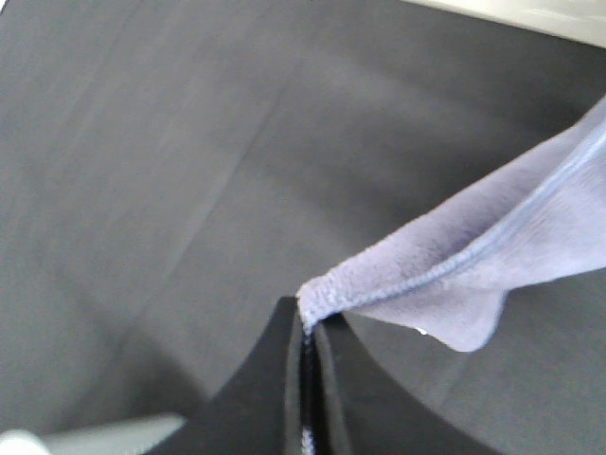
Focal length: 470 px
- checking depth order, point [164, 183] or point [590, 100] nearer the camera? Answer in JSON.
- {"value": "point [590, 100]"}
